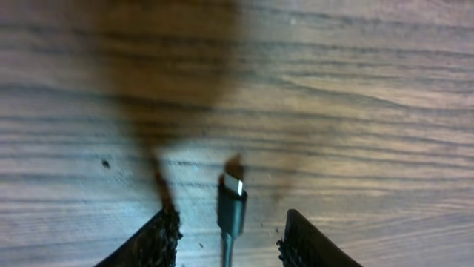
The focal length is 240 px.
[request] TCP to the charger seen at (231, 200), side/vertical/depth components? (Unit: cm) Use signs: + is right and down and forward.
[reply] -0.1, -0.6, 0.5
